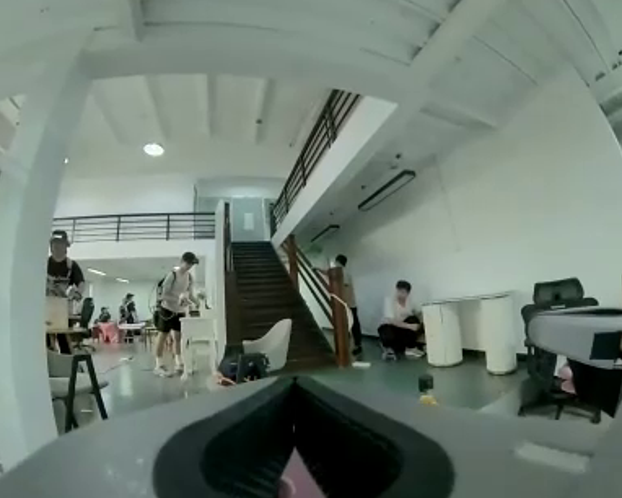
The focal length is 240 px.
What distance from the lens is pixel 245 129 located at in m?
6.33

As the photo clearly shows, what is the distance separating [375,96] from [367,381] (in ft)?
8.57

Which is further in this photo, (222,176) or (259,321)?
(222,176)

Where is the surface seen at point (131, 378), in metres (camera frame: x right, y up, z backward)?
(-2.259, -1.655, -2.400)

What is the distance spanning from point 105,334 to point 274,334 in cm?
629.8

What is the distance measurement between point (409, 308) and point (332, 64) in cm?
299.5

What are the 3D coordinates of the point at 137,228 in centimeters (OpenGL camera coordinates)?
(-447.9, 56.3, -545.1)

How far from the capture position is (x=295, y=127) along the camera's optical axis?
21.739 feet

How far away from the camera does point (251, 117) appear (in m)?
5.96

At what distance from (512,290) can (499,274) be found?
297 millimetres

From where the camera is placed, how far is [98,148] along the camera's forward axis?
5060 millimetres

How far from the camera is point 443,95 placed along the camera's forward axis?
174.8 cm

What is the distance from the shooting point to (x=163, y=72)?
3.935 ft

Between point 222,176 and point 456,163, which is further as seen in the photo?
point 222,176

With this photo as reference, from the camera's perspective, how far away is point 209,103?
16.642 ft

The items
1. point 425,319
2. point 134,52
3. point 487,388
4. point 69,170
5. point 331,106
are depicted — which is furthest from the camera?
point 69,170

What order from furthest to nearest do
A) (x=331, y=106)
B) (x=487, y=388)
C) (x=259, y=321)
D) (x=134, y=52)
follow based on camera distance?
(x=259, y=321), (x=331, y=106), (x=487, y=388), (x=134, y=52)

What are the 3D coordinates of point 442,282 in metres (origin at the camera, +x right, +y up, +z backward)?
(1.724, -0.427, -3.039)

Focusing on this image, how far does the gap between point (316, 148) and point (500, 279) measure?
300.6 cm

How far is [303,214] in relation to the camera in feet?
13.88

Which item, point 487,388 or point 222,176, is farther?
point 222,176

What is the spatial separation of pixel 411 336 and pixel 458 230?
1529 millimetres

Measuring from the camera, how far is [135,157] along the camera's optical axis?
562.5 centimetres
